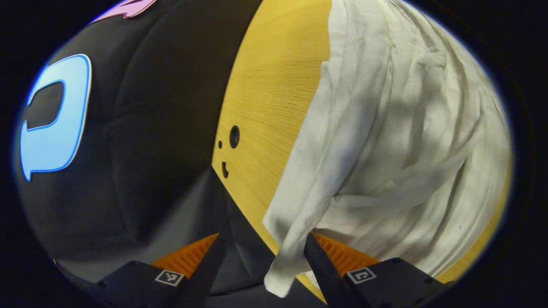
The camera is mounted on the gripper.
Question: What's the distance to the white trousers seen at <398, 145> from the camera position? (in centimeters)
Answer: 10.8 centimeters

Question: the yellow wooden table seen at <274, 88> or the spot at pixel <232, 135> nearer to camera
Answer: the yellow wooden table seen at <274, 88>

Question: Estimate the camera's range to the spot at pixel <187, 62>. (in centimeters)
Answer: 33.2 centimeters

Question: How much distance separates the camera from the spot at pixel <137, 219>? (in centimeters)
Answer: 31.7 centimeters

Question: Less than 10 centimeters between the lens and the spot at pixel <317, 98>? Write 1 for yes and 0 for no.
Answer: 0

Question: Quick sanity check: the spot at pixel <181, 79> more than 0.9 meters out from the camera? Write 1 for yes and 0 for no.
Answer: 0

